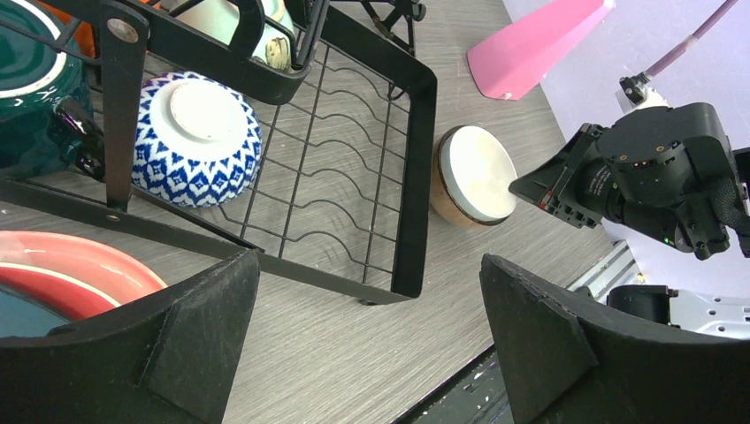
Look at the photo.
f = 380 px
(1) To the gripper's fingertips, which is closer: the blue-patterned bowl located at (196, 161) or the white bowl located at (478, 167)?
Solution: The blue-patterned bowl.
(2) If the robot picked up the dish rack located at (373, 136), which horizontal direction would it need to carry it to reach the blue-patterned bowl located at (196, 161)?
Solution: Left.
(3) The blue-patterned bowl located at (196, 161) stays put; to reach it, must the dish rack located at (373, 136) move farther from the camera or closer to it?
Solution: Closer.
